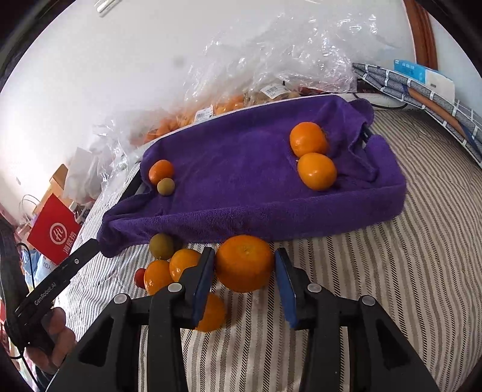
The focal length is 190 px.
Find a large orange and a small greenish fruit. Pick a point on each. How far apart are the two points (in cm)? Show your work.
Large orange: pixel (244, 264), depth ~ 10.0 cm
Small greenish fruit: pixel (166, 186), depth ~ 23.0 cm
Gap across the image ~ 11.9 cm
Depth gap = 23.0 - 10.0 = 13.0 cm
Straight-line distance = sqrt(gap across the image**2 + depth gap**2) = sqrt(11.9**2 + 13.0**2) = 17.6 cm
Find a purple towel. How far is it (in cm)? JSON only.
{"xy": [241, 169], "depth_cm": 22.0}
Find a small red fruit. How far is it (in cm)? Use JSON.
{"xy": [139, 277], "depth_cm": 14.7}
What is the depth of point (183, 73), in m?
0.359
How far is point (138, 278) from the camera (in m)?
0.147
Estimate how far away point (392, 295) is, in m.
0.086
